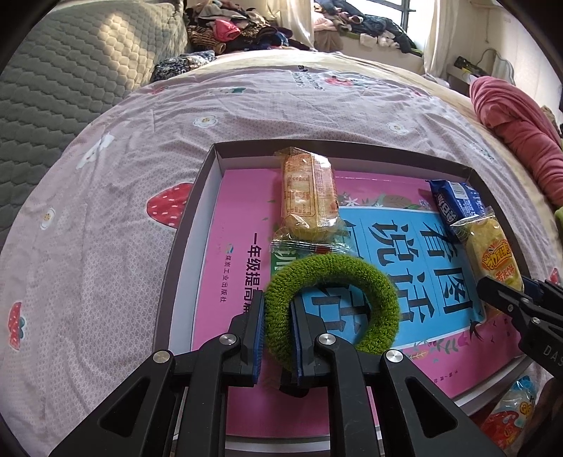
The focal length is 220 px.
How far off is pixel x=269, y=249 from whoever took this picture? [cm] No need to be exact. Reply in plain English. It's roughly 15 cm from the lens.
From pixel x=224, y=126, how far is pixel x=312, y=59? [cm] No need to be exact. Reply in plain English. approx 84 cm
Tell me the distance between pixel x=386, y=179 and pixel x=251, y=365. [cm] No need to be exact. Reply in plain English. About 20 cm, straight-line.
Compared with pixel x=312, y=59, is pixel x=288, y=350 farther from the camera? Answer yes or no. no
